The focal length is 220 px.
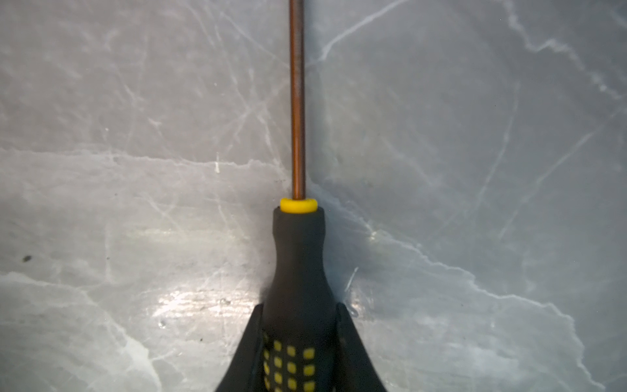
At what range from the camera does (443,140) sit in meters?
0.084

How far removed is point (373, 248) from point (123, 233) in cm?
10.5

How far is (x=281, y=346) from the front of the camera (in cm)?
7.1

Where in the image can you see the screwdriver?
(298, 251)

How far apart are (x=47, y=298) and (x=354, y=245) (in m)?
0.138

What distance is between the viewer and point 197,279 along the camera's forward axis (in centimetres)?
9.6

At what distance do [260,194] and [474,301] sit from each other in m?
0.103

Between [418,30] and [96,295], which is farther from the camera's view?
[96,295]

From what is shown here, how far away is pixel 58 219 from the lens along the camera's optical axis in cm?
9.1

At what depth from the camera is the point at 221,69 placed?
80 millimetres

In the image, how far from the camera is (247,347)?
2.59 inches

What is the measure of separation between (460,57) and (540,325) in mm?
114

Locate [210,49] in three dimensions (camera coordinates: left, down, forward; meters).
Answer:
(0.035, -0.047, 0.079)

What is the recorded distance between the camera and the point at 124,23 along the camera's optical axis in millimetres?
77

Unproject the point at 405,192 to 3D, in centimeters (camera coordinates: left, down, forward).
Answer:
(-3.9, 0.1, 8.8)

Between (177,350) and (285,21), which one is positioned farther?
(177,350)

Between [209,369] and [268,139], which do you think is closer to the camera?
[268,139]

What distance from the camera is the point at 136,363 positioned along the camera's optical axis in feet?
0.342
